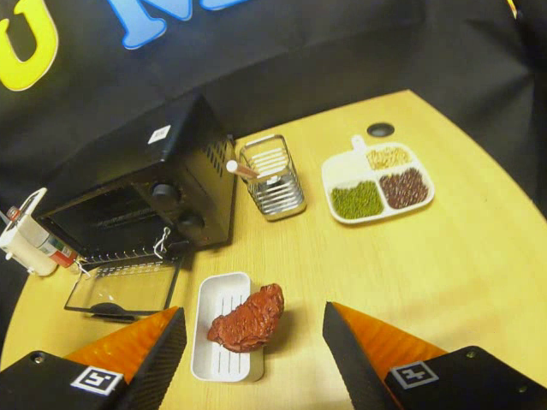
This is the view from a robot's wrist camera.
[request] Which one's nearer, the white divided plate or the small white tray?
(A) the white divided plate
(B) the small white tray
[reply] (B)
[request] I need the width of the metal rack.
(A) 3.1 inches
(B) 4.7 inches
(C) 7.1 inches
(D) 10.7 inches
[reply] (A)
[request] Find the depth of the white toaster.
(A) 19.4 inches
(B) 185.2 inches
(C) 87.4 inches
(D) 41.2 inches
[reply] (A)
